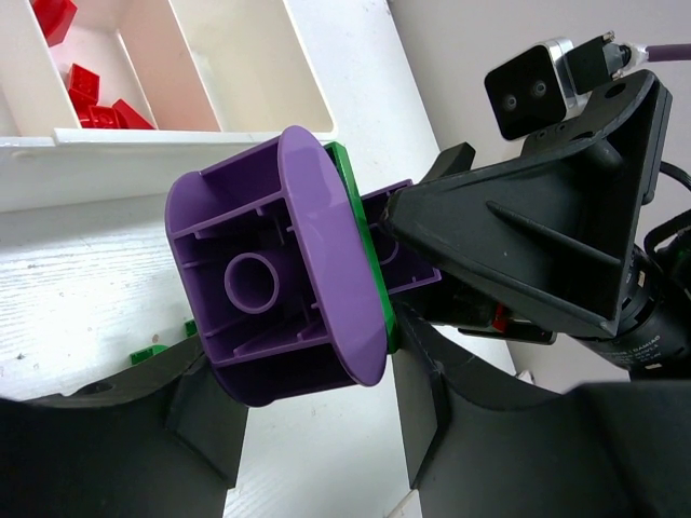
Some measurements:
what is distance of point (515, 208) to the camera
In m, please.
About 0.135 meters
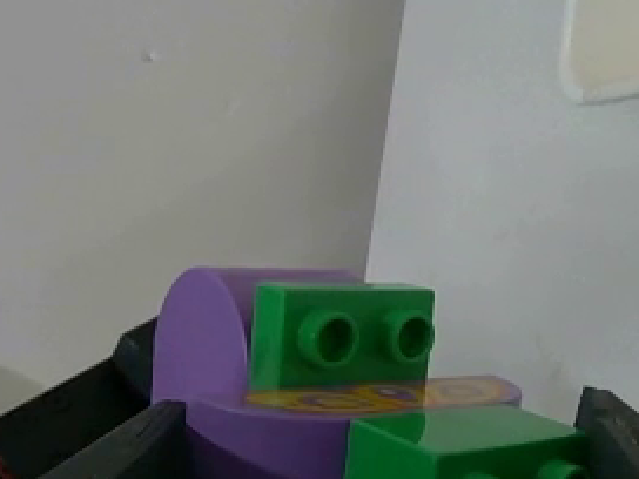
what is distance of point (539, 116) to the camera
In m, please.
About 0.465 meters
